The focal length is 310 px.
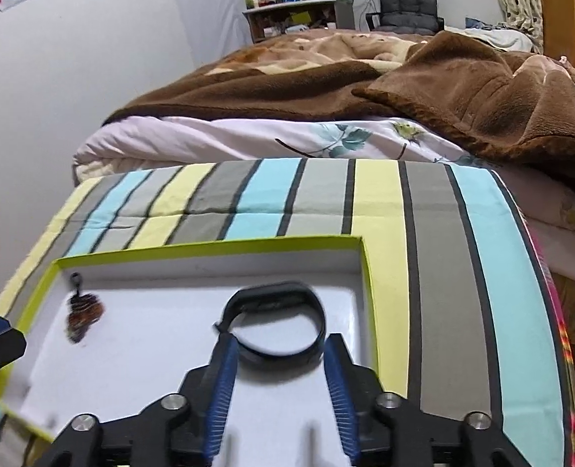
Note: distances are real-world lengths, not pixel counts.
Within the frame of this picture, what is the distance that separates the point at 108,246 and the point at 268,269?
0.187 meters

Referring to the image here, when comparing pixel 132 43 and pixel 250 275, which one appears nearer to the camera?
pixel 250 275

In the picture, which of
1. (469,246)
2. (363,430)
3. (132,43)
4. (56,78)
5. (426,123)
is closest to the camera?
(363,430)

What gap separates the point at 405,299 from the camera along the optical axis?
0.611 ft

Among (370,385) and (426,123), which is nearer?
(370,385)

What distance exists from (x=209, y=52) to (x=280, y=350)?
2091 mm

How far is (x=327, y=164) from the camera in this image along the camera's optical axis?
312mm

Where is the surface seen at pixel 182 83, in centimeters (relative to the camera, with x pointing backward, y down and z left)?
(-68.6, -38.9, 26.1)

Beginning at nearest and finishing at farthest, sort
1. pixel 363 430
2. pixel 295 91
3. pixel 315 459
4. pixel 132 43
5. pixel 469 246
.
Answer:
pixel 363 430 → pixel 315 459 → pixel 469 246 → pixel 295 91 → pixel 132 43

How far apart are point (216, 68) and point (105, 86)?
0.788m

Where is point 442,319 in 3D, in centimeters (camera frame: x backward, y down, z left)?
(-17.0, 5.2, -9.8)

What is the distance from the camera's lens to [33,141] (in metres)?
0.903

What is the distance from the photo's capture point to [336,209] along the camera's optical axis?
0.258m

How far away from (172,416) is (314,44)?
1224 mm

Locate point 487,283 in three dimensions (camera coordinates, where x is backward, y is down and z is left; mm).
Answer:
(-179, 31, -140)

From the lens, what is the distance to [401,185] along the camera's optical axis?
27.1cm

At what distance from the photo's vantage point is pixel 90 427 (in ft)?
0.179

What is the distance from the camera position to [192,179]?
329 mm

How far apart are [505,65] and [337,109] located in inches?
15.07

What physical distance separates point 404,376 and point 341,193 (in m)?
0.169

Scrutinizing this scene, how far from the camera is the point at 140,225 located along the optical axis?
0.294 m

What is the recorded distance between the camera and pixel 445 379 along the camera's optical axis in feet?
0.467

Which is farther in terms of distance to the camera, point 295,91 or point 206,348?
point 295,91
